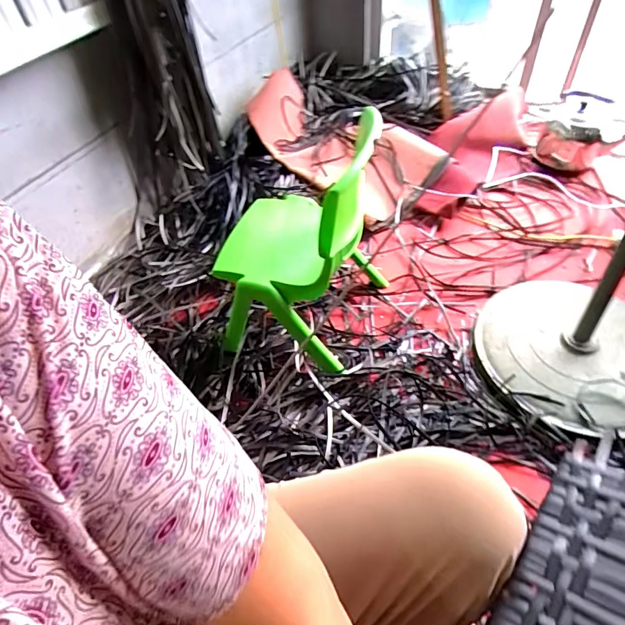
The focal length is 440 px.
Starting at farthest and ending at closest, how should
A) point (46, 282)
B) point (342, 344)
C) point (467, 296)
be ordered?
point (467, 296)
point (342, 344)
point (46, 282)

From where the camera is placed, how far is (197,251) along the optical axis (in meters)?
1.283

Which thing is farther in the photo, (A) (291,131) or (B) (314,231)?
(A) (291,131)

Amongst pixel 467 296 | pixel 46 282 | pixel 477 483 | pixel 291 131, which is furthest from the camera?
pixel 291 131

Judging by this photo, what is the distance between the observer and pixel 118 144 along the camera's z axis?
1.258 metres

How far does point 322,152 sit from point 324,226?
35.01 inches

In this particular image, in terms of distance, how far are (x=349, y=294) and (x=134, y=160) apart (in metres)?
0.751

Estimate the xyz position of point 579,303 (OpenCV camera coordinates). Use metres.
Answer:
(0.646, -0.023, 1.063)

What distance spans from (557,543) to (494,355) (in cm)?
67.2

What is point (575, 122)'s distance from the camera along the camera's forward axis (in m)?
1.403

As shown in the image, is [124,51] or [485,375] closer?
[485,375]

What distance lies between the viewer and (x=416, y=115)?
1.619m

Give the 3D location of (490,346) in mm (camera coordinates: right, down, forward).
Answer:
(416, 81, 1029)

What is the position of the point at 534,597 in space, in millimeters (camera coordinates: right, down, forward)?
(178, 229, 353)

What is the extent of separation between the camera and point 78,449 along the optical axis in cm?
17.5

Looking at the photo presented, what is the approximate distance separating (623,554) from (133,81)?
1335 mm

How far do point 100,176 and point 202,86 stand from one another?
15.54 inches

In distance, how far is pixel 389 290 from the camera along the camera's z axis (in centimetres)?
120.8

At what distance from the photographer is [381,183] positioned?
4.636 feet

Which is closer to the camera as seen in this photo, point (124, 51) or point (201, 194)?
point (124, 51)

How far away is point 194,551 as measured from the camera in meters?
0.206

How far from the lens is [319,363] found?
3.301 ft

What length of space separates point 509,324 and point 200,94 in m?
1.062
